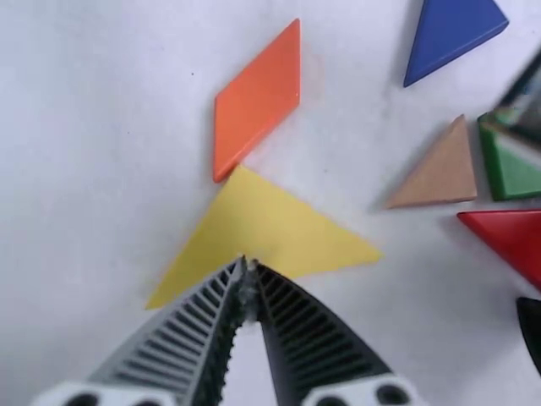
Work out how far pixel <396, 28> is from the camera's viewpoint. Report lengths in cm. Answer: 15.7
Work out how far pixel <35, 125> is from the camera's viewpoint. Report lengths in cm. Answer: 16.4
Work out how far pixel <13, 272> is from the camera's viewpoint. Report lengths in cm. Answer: 16.0
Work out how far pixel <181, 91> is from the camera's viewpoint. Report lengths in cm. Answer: 16.2
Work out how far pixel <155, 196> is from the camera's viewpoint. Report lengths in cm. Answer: 15.9
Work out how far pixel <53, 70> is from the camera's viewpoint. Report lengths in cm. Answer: 16.6
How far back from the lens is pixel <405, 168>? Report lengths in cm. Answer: 15.3
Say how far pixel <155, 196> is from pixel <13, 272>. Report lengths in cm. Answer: 6.8
